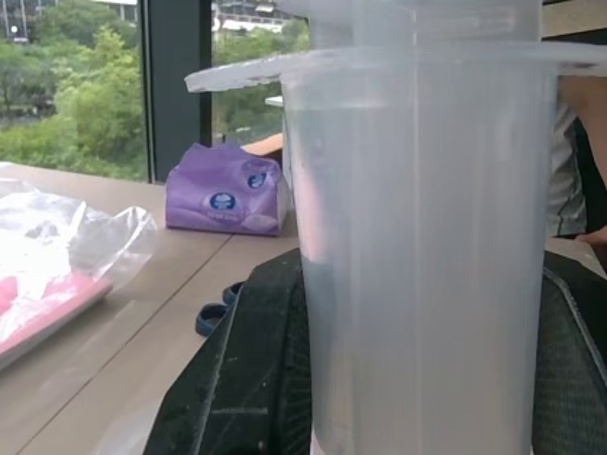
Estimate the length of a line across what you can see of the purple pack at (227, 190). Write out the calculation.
Real span ≈ 8.7 cm
Opposite edges: (225, 232), (231, 146)
Span in pixels = √((231 − 225)² + (232 − 146)²) = 86 px
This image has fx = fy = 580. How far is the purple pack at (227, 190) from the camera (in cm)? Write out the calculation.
Depth = focal length × real span / span in pixels = 580 × 8.7 / 86 = 58.7 cm
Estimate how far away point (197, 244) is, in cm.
56.1
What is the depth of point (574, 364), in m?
0.070
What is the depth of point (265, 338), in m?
0.071
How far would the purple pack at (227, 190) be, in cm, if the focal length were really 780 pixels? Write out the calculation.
Depth = focal length × real span / span in pixels = 780 × 8.7 / 86 = 78.9 cm
